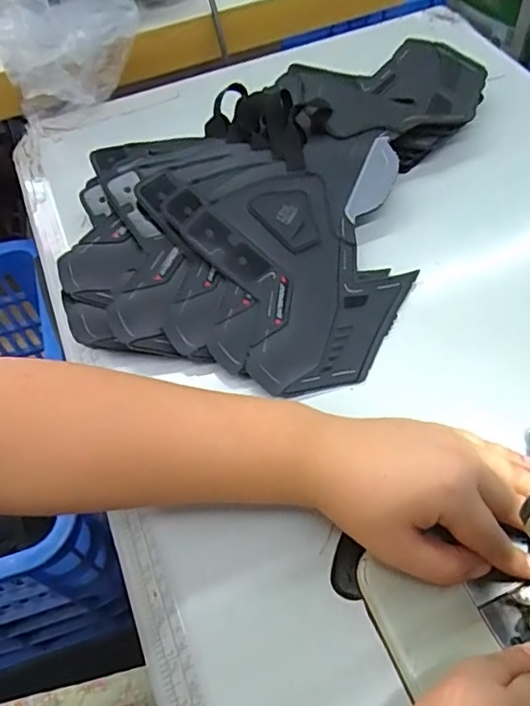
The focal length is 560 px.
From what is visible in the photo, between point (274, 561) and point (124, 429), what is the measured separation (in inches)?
4.53

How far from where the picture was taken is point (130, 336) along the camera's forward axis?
390 mm

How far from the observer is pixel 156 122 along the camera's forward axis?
0.602 meters

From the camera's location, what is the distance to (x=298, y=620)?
11.63 inches

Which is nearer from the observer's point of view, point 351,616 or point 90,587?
point 351,616

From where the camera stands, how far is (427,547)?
0.279 m

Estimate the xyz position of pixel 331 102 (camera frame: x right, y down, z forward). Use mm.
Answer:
(57, -213, 482)

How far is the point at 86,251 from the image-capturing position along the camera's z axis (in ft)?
1.401

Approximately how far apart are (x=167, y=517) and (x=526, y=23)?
5.894ft

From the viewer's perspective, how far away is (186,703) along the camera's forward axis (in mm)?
288

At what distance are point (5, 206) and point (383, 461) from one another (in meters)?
1.198

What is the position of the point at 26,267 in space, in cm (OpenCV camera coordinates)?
(-29.2, -10.5, 70.2)

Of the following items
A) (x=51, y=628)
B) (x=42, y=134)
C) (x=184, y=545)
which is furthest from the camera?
(x=51, y=628)

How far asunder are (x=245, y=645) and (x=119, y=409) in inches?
5.53

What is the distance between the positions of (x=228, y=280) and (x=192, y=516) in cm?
17.1

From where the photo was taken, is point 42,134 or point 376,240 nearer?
point 376,240

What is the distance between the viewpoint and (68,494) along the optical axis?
28.6 cm

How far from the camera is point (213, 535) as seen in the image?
0.331 m

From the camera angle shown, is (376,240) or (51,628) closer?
(376,240)

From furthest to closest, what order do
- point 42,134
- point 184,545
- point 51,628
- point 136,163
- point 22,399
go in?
point 51,628
point 42,134
point 136,163
point 184,545
point 22,399

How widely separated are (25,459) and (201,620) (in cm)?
12.8

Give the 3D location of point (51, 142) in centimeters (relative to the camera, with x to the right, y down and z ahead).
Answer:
(-21.1, -20.8, 56.8)

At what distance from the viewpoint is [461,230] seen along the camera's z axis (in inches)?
19.40
